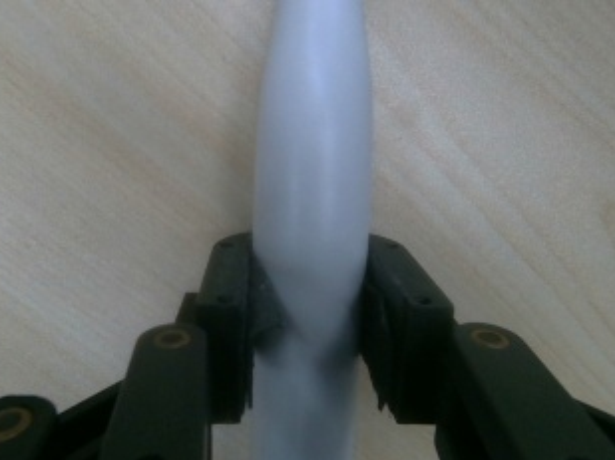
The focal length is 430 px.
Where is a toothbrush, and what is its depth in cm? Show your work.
Location: (315, 128)
Edge pixels: (252, 236), (366, 241)
Apparent span = √((366 − 252)² + (241 − 236)²) = 114 px
Real span ≈ 2.2 cm
Depth = focal length × real span / apparent span = 430 × 2.2 / 114 = 8.3 cm
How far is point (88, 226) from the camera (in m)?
0.110
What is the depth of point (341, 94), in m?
0.077
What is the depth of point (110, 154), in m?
0.105
